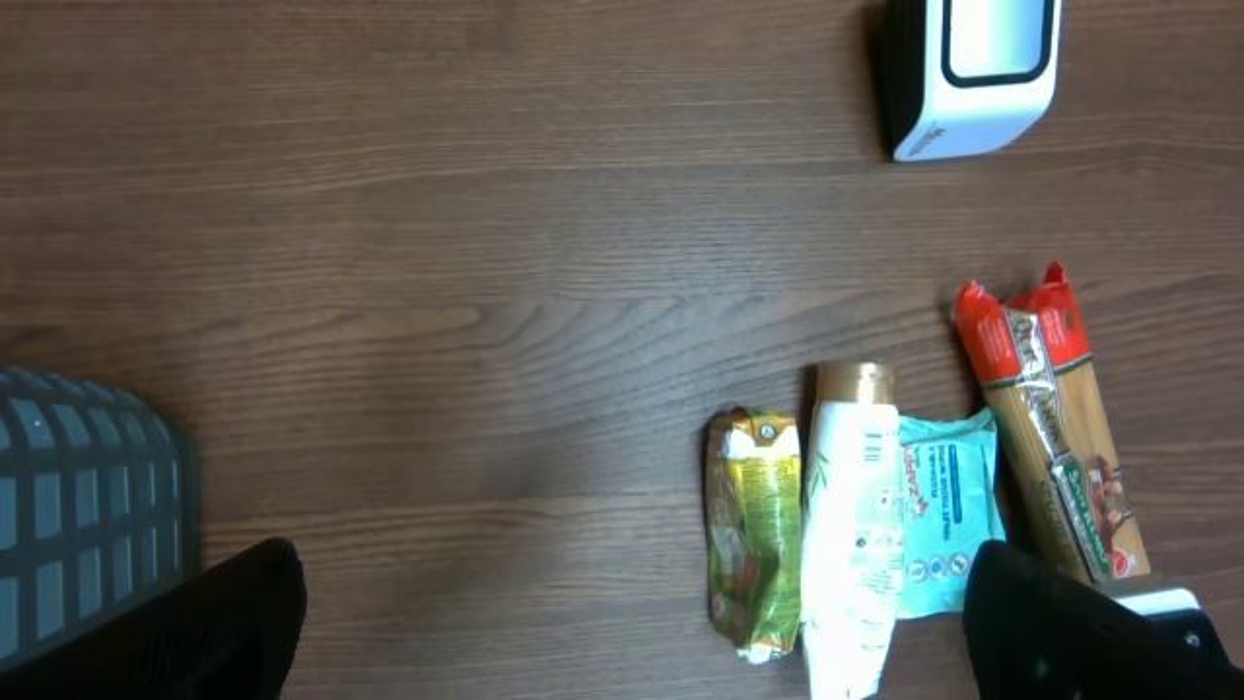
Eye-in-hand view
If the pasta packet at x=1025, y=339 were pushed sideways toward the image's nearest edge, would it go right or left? Right
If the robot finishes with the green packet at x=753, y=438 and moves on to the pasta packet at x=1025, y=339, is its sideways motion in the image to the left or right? Right
